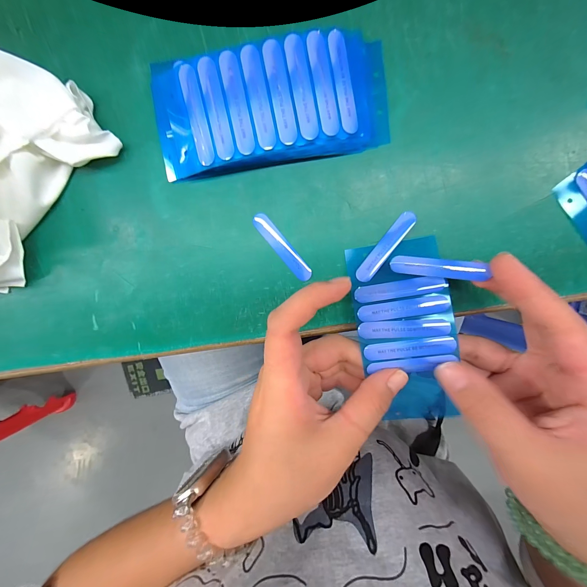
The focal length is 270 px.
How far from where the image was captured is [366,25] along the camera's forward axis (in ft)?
0.505

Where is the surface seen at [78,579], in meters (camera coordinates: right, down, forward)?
(-0.151, 0.200, 0.192)

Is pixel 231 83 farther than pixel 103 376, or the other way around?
pixel 103 376

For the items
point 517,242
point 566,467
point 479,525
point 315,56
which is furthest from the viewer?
point 479,525

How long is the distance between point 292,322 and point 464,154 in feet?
0.469

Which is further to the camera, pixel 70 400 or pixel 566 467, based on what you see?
pixel 70 400

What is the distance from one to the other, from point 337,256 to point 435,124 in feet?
0.309

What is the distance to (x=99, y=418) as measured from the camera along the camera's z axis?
108.9 cm

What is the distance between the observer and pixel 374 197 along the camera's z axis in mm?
168

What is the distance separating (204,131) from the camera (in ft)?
0.497

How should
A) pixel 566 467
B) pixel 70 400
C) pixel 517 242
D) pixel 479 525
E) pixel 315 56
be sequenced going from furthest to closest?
pixel 70 400 → pixel 479 525 → pixel 517 242 → pixel 315 56 → pixel 566 467

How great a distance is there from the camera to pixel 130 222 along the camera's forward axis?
0.175m

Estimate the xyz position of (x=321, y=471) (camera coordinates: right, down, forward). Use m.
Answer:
(0.015, 0.094, 0.145)

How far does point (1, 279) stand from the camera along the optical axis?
0.547ft

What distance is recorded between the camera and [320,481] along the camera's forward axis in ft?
0.476

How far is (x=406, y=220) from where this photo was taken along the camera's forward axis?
167 mm

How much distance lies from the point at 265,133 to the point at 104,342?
0.168 meters

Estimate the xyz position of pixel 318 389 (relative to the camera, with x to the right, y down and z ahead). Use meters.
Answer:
(0.017, 0.066, 0.189)

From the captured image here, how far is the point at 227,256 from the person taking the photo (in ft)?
0.575

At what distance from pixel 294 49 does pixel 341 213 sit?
8.7cm

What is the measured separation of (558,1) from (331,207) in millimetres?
161

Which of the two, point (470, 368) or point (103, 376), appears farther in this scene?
point (103, 376)

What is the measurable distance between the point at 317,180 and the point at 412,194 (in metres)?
0.058
